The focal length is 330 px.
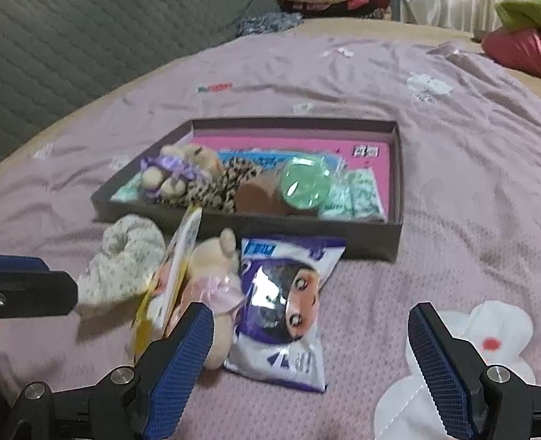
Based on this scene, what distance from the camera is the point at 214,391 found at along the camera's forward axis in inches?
7.15

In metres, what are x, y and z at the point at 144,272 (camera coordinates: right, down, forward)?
(-0.102, 0.042, 0.252)

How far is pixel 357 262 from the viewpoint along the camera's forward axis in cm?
24.4

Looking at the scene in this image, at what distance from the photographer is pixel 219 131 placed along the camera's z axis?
0.476 m

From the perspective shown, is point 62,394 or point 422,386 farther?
point 422,386

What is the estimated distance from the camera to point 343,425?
15.6cm

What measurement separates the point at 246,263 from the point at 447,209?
19.5 cm

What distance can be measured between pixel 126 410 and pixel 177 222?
227 mm

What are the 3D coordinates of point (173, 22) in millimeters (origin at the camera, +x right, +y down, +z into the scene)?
(-359, -678, 984)

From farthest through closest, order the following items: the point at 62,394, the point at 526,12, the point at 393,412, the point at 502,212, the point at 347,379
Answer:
the point at 526,12, the point at 502,212, the point at 347,379, the point at 393,412, the point at 62,394

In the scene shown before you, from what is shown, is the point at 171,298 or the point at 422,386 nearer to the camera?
the point at 422,386

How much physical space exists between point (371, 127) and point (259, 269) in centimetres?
28.0

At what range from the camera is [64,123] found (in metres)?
0.634

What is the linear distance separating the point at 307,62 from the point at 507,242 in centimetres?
62.3

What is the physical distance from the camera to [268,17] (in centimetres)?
144.5

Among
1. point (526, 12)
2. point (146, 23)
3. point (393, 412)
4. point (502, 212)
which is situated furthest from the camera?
point (146, 23)

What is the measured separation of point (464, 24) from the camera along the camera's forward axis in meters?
2.027

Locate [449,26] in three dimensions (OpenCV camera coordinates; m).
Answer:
(1.412, -1.613, 2.109)

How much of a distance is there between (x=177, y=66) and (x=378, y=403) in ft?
2.957

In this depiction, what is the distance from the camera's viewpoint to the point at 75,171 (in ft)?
1.430

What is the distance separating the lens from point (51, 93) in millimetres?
637

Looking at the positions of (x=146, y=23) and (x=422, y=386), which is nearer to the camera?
(x=422, y=386)

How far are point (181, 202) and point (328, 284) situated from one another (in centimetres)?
13.7
